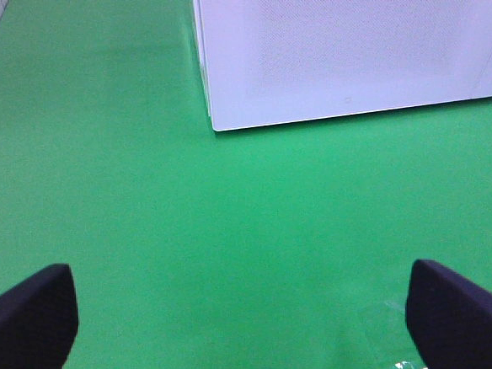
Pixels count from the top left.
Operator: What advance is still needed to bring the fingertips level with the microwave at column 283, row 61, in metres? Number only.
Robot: 0.390
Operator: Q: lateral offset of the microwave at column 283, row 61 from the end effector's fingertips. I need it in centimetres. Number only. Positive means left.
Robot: -5.1
